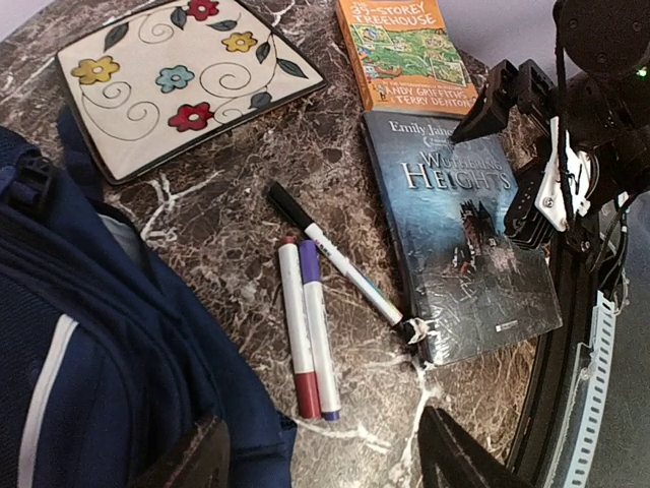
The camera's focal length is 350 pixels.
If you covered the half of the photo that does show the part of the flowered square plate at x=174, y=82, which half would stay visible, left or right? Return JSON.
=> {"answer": "right"}
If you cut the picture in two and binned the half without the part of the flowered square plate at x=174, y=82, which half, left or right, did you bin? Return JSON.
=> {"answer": "right"}
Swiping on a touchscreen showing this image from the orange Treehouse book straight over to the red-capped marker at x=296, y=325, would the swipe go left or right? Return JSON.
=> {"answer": "left"}
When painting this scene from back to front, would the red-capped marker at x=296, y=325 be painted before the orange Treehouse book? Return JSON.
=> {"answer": "no"}
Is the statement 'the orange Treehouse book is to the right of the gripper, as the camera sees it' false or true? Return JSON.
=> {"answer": "true"}
